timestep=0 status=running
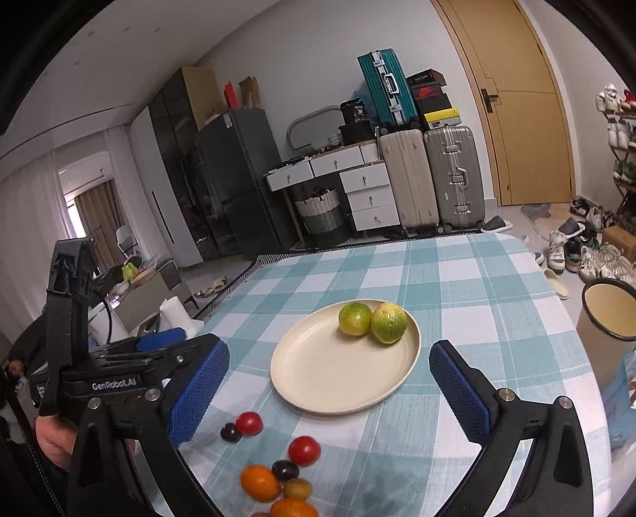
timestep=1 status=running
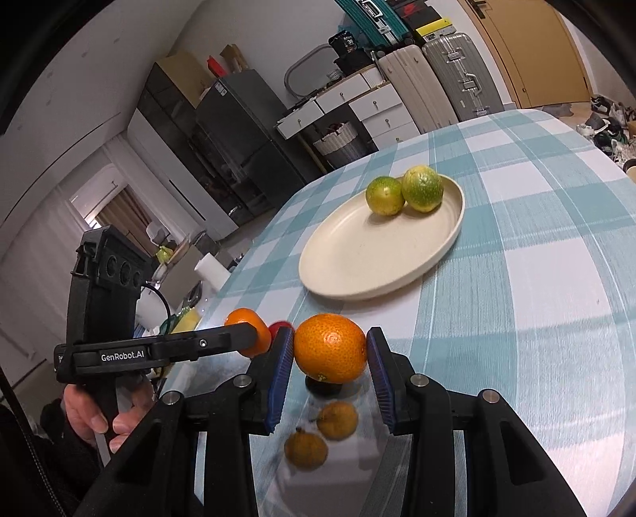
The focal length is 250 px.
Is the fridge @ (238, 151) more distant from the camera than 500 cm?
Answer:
no
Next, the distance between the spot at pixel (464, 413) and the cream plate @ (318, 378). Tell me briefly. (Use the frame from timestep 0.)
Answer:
Straight line: 26.6 cm.
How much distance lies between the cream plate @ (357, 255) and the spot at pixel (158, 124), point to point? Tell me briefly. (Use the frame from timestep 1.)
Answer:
About 341.4 cm, straight-line.
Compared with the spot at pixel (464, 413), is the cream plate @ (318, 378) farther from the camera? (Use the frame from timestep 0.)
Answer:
yes
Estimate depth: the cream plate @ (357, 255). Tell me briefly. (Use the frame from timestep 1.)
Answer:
It's about 29.0 cm away.
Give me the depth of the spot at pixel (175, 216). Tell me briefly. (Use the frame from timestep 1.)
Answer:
309.8 cm, roughly.
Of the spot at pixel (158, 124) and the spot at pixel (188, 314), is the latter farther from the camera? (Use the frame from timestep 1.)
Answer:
no
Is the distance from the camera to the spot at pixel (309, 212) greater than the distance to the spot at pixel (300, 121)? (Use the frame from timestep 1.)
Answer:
no
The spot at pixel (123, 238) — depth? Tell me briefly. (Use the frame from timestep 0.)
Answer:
Close to 301.1 cm.
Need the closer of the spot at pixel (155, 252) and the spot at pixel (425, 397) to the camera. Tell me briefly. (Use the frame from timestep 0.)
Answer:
The spot at pixel (425, 397) is closer.
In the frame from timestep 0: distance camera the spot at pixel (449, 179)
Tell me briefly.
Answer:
Depth: 148.7 cm.
